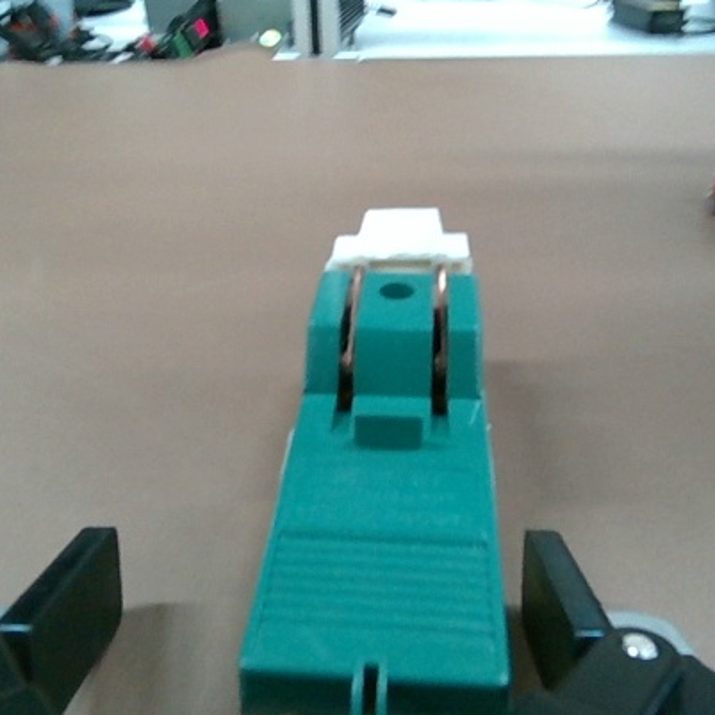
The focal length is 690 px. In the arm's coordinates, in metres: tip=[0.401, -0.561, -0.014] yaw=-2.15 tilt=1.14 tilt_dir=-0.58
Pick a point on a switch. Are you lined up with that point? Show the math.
Switch: pixel (387, 462)
Where the gripper would land if lowered straight down: (320, 570)
Offset right in the image ≈ 0.016 m
Offset up in the image ≈ -0.003 m
Image right, in the arm's axes = (cos(yaw), sin(yaw)) = (cos(-2.15), sin(-2.15)) = (-0.547, -0.837)
Image up, in the arm's axes = (-sin(yaw), cos(yaw)) = (0.837, -0.547)
Move = offset right × image right + offset up × image up = 0.016 × (-0.547, -0.837) + (-0.003) × (0.837, -0.547) = (-0.011, -0.012) m
New position = tip + move = (0.401, -0.561) + (-0.011, -0.012) = (0.390, -0.573) m
Distance to move = √((-0.011)² + (-0.012)²) = 0.016 m
Lined up (within 0.02 m)? 0.016 < 0.02, so yes
